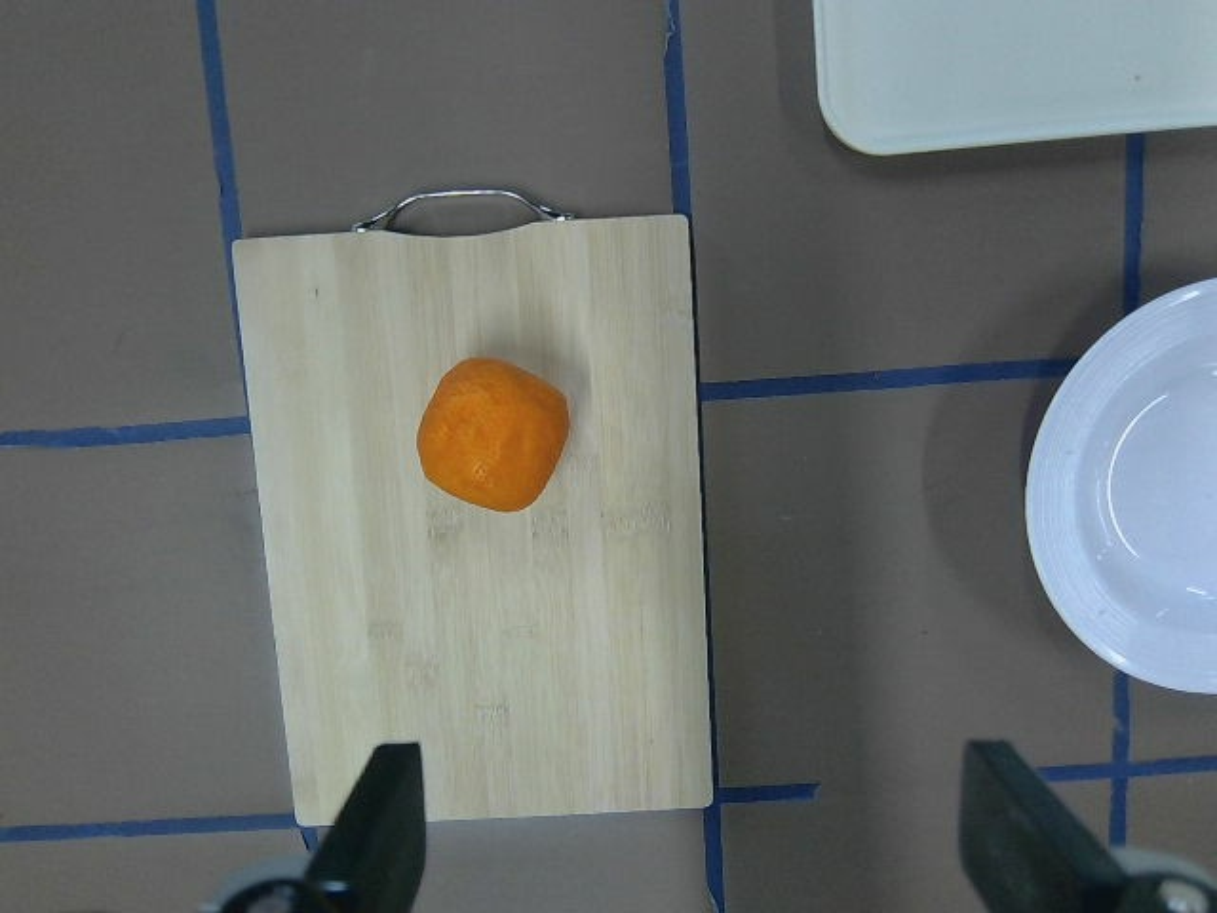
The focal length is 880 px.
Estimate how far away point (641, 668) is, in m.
0.497
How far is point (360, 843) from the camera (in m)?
0.116
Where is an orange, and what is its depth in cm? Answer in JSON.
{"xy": [497, 423], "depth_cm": 40.8}
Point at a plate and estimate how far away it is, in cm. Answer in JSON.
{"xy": [1122, 480], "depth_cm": 48.1}
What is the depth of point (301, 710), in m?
0.503
